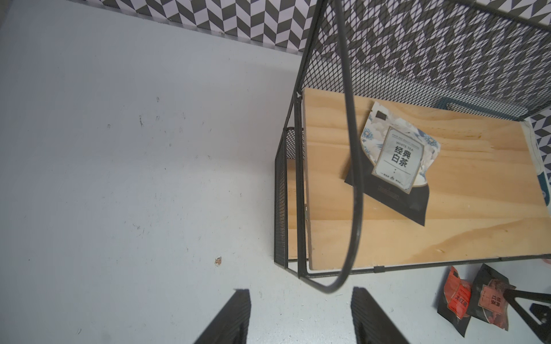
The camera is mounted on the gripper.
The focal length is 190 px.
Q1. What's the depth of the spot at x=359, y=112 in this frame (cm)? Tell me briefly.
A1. Somewhere near 19.8 cm.

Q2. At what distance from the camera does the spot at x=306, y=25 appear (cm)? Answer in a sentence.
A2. I'd say 36.2 cm.

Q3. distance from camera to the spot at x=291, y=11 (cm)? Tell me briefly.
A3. Maybe 34.1 cm.

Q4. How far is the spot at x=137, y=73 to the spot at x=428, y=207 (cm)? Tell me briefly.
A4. Roughly 44.3 cm.

